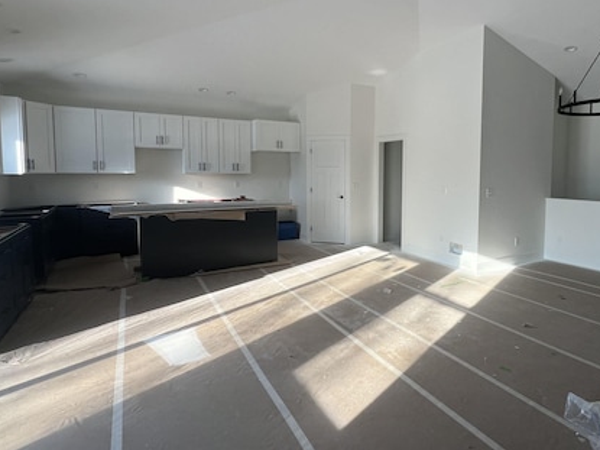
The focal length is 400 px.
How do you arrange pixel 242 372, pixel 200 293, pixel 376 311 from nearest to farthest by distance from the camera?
1. pixel 242 372
2. pixel 376 311
3. pixel 200 293

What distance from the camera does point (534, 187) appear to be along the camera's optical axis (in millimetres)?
5426

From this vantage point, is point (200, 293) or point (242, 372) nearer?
point (242, 372)

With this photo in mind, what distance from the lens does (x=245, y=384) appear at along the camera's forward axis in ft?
9.22

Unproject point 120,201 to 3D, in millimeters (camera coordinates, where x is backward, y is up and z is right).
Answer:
(-7382, 434, -2954)

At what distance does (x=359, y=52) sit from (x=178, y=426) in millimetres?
4960

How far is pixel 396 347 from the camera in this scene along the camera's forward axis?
313cm

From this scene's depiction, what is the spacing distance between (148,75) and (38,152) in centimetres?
189

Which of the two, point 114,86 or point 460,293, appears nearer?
point 460,293

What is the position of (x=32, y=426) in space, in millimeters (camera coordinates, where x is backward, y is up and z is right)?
(-2566, -1090, -1428)

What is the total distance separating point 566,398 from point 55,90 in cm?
784

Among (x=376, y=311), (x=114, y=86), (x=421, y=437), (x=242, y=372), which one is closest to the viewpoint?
(x=421, y=437)

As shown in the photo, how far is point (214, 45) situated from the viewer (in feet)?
17.0

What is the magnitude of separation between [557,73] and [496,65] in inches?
51.0

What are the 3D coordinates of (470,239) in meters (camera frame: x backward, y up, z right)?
(-5.12, -0.19, 2.33)

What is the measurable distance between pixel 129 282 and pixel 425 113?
4591 mm

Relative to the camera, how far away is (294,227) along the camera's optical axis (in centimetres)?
792

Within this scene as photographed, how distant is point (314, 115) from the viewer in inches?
288

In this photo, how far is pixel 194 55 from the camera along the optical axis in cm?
546

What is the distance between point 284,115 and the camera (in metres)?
8.44

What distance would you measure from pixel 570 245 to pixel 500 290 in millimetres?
2018

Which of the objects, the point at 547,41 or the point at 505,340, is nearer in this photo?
the point at 505,340

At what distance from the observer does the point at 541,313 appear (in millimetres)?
3652
